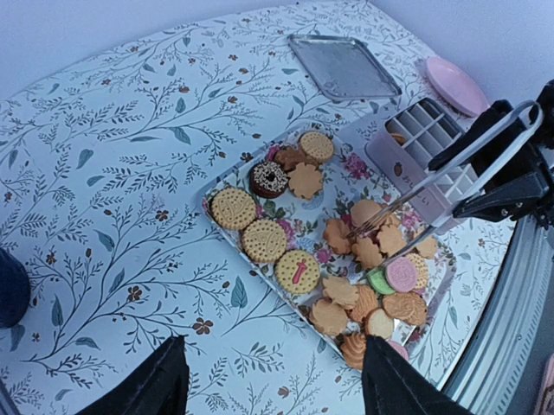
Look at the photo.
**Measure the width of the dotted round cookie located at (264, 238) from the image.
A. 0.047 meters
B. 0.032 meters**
A.

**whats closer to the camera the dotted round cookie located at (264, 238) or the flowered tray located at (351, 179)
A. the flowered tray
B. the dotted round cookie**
B.

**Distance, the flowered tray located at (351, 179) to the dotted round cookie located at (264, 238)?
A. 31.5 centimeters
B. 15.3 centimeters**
B.

